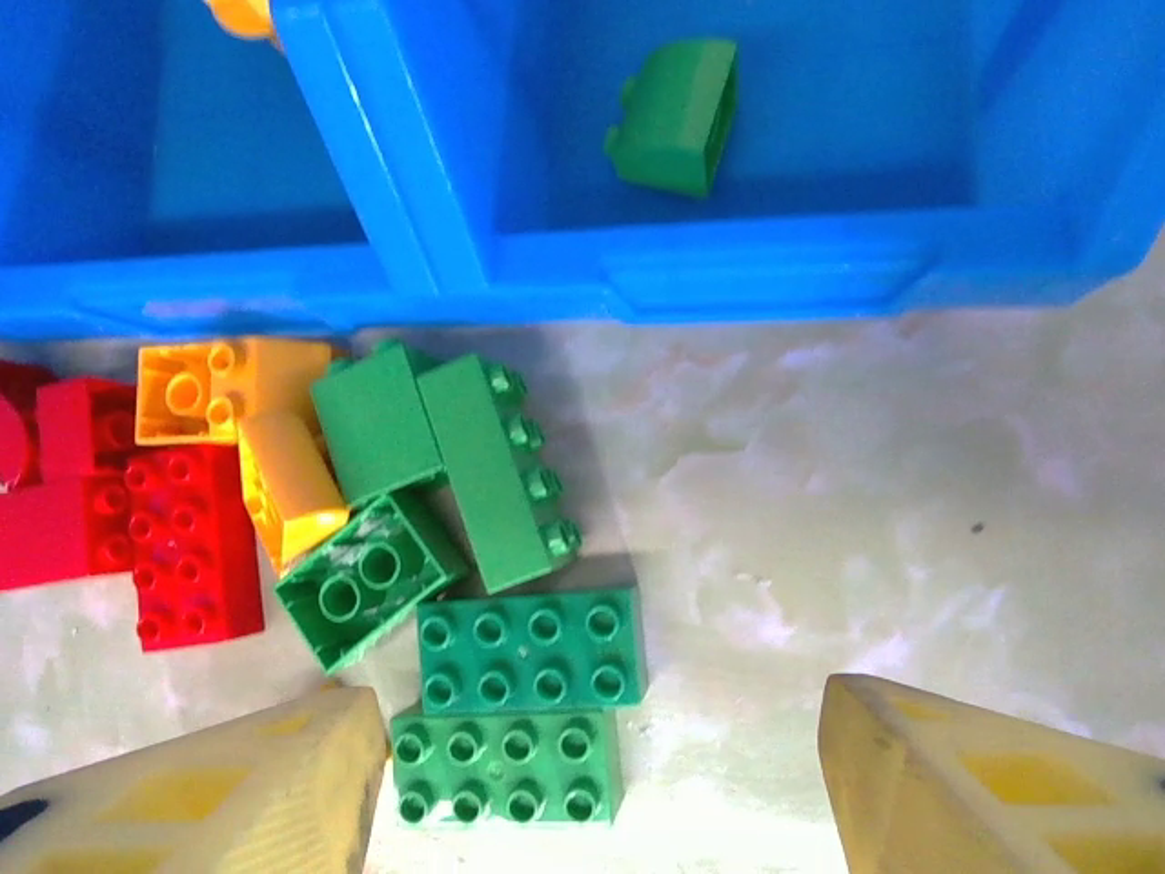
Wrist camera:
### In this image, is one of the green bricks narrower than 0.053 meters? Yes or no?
yes

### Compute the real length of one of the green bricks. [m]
Roughly 0.064 meters at its longest.

